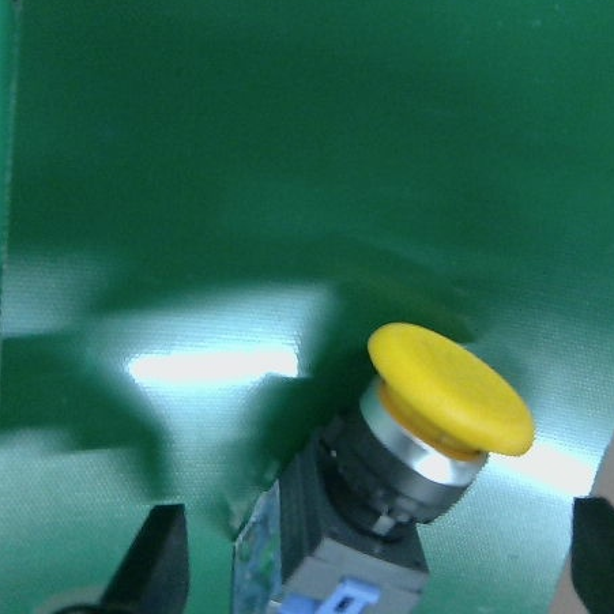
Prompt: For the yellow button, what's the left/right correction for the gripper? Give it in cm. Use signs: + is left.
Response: -1.0

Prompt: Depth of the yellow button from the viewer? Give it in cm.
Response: 12.0

